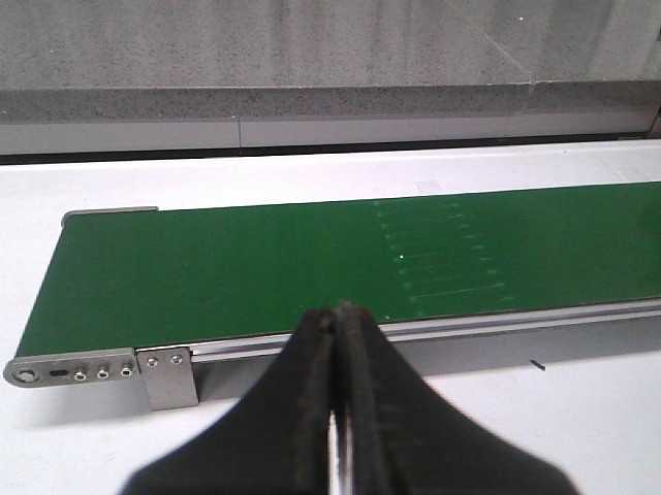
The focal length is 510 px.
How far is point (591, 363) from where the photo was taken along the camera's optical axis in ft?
1.434

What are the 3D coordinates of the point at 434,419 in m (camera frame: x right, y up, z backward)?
(0.015, -0.028, -0.072)

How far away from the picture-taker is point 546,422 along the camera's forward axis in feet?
1.288

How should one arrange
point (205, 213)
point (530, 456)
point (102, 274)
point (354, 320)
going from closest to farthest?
point (530, 456), point (354, 320), point (102, 274), point (205, 213)

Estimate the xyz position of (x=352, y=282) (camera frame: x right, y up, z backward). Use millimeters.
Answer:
(17, -45, -398)

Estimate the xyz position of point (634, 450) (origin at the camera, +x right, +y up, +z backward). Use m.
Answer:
(0.224, -0.167, -0.377)

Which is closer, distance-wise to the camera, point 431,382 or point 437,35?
point 431,382

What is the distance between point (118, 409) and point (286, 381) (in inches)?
13.81

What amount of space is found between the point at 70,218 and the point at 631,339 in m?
0.504

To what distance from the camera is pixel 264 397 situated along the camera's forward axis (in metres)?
0.079

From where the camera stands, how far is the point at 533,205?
0.488 meters

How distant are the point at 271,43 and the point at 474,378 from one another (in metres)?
0.513

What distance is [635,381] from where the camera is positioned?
1.392 ft

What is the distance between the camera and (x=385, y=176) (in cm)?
63.9

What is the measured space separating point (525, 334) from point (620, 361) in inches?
3.08

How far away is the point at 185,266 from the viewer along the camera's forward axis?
1.319 feet

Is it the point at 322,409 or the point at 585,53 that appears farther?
the point at 585,53

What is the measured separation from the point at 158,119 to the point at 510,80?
43.8 centimetres

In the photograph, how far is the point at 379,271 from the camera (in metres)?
0.409

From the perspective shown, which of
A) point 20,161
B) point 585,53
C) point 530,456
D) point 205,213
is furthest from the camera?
point 585,53

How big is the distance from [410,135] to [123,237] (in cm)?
40.3

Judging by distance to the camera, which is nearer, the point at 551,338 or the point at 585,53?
the point at 551,338

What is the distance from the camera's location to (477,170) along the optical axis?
2.164ft
